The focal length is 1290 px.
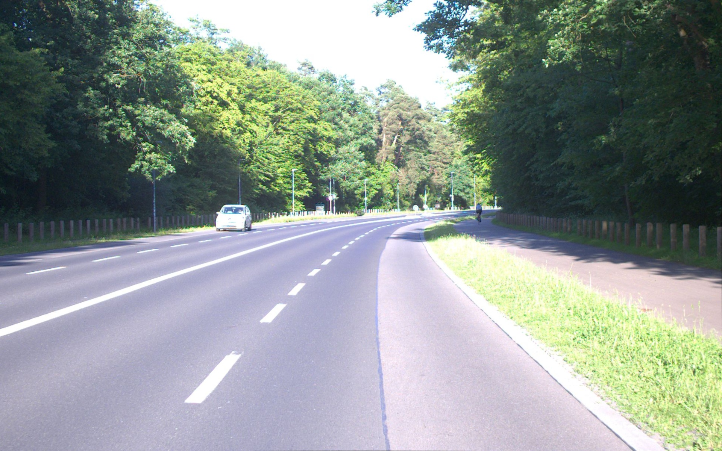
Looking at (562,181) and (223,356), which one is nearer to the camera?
(223,356)

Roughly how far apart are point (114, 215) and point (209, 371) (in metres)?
60.5

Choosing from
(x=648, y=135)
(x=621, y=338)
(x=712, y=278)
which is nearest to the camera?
(x=621, y=338)

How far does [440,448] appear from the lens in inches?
316

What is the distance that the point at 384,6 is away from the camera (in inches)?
1449

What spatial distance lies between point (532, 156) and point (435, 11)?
3959 centimetres

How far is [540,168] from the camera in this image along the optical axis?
225ft

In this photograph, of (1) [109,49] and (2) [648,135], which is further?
(1) [109,49]

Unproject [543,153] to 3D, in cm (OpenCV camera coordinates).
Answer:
(1118, -406, 7772)

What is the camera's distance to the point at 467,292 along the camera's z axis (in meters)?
22.2

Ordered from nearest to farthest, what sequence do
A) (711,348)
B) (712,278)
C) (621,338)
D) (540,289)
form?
(711,348)
(621,338)
(540,289)
(712,278)

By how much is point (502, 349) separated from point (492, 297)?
7844mm

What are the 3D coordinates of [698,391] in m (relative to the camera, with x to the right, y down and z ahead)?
(2.57, 1.28, 9.74)

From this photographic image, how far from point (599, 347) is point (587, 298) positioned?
5.45m

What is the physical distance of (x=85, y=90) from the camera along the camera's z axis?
60.5 meters

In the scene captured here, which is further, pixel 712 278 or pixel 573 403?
pixel 712 278

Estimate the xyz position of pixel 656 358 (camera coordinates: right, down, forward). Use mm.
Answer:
(2783, 1279, 12034)

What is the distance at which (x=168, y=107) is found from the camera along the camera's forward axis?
65.2m

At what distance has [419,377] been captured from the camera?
11.1m

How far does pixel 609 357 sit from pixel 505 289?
377 inches

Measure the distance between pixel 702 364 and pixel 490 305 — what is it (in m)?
8.30

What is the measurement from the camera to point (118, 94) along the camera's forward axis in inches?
2572

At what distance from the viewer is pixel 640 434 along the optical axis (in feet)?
28.4
